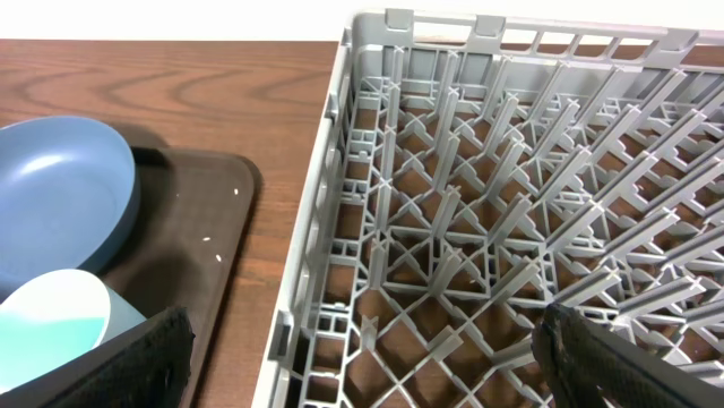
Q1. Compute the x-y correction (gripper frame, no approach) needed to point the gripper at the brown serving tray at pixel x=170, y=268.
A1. Shift 17.8 centimetres to the left and 12.7 centimetres down.

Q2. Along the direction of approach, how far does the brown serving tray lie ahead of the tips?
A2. About 21.3 centimetres, forward only.

